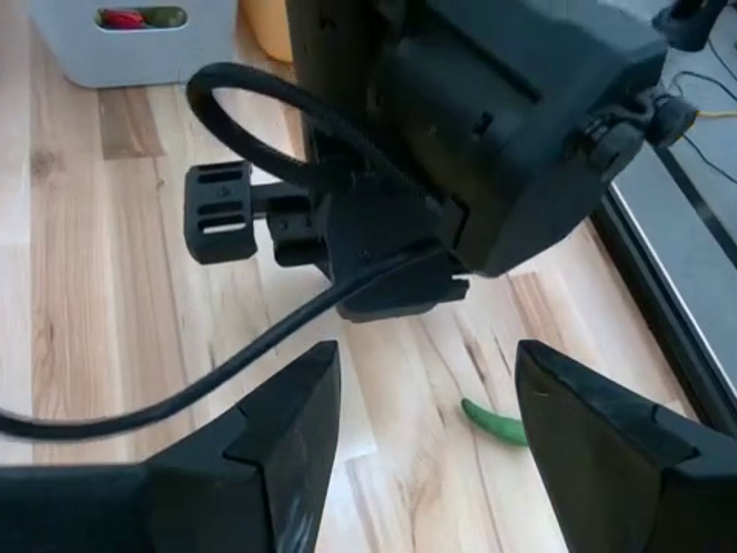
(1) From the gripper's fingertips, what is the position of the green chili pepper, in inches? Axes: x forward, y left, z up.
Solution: (7.5, -2.5, -2.8)
